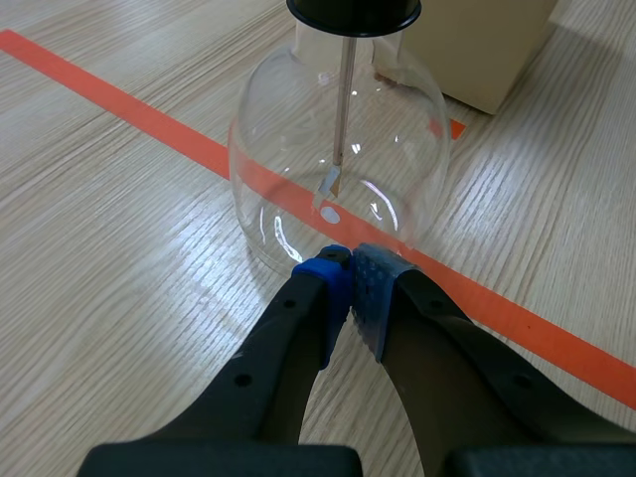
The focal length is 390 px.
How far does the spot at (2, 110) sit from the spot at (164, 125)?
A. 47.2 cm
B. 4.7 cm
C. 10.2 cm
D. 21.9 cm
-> C
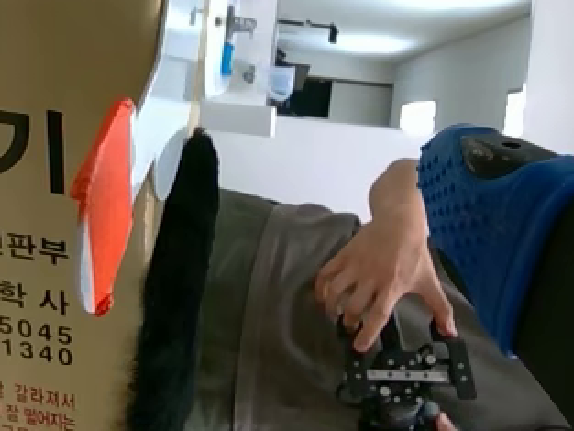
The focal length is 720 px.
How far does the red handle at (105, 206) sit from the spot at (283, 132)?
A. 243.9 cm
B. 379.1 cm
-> A
